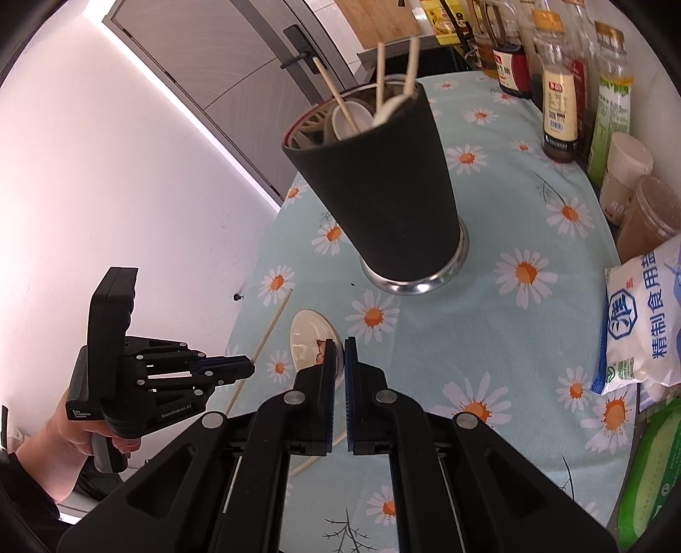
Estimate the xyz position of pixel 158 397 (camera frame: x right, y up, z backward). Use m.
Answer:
(-0.133, -0.086, -0.147)

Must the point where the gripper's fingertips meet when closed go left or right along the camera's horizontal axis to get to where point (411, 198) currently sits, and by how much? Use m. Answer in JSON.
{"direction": "right", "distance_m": 0.047}

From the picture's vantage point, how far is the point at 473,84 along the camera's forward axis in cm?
37.8

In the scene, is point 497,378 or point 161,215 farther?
point 161,215

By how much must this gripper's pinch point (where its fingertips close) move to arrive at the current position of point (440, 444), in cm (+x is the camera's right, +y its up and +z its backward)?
(3.0, -1.3, 6.5)

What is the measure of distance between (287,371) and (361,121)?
254 mm

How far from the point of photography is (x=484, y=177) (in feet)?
0.87

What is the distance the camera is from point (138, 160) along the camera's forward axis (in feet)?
3.14

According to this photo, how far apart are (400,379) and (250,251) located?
5.413ft

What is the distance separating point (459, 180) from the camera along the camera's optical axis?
0.924ft

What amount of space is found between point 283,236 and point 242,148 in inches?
53.82

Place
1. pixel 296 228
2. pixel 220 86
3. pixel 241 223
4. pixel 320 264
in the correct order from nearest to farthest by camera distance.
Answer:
pixel 320 264 → pixel 296 228 → pixel 220 86 → pixel 241 223

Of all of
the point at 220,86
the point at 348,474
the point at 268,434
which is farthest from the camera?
the point at 220,86

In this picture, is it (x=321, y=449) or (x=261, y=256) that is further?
(x=261, y=256)

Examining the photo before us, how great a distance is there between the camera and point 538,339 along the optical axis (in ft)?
0.54

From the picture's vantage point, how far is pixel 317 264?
32.4cm

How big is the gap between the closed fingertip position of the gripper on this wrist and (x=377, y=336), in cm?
11.8

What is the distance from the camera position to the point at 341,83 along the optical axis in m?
0.94

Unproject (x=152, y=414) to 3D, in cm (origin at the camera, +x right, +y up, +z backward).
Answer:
(-12.8, -9.1, -12.9)

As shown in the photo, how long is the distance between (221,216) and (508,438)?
167.4cm

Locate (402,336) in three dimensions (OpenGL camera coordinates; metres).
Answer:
(0.059, -0.049, -0.229)

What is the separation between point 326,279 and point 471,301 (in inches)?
6.40

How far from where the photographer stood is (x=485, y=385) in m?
0.17

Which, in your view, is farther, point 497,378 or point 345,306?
point 345,306

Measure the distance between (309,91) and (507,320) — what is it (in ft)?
4.25

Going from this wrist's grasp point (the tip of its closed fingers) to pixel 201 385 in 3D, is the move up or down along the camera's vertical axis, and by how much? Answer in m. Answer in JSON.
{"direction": "down", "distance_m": 0.047}

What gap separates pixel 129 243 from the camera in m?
0.98
